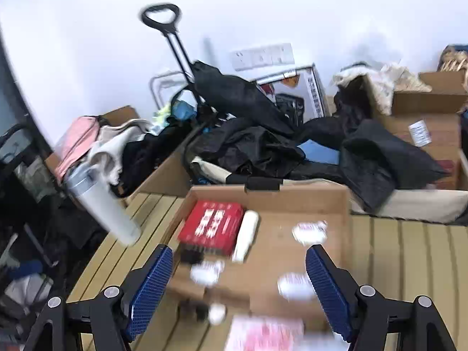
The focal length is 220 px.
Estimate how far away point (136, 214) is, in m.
0.57
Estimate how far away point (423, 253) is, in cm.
26.7
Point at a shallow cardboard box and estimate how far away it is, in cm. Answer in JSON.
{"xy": [340, 196], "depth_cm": 35.3}
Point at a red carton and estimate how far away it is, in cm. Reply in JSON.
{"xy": [213, 223], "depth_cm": 41.6}
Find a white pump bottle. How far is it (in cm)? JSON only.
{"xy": [245, 239], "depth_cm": 38.2}
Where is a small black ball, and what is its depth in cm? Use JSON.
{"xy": [190, 256], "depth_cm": 39.4}
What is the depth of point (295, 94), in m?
0.70
